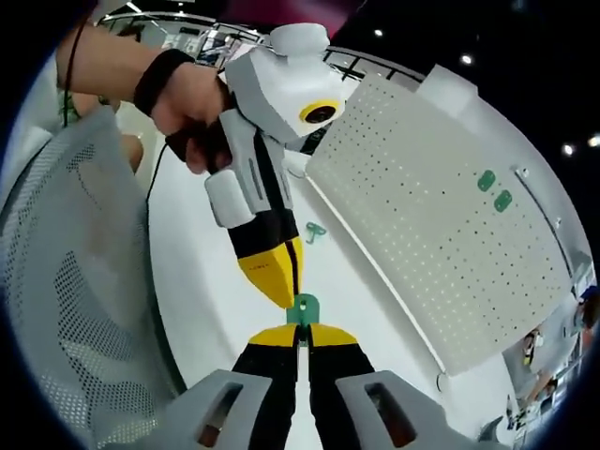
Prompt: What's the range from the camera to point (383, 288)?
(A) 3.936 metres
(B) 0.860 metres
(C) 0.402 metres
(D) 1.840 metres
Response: C

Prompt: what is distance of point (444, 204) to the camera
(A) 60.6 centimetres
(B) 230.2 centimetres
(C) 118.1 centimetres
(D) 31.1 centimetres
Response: D

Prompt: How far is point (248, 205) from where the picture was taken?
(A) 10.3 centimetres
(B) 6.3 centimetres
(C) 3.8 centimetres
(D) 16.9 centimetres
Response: A

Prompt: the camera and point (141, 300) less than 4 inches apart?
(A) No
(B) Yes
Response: A

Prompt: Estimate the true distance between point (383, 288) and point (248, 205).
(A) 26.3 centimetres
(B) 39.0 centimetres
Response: B

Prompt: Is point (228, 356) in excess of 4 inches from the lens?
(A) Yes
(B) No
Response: A

